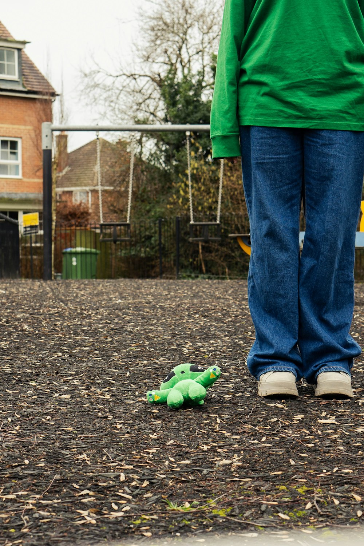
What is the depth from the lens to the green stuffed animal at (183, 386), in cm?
210.7
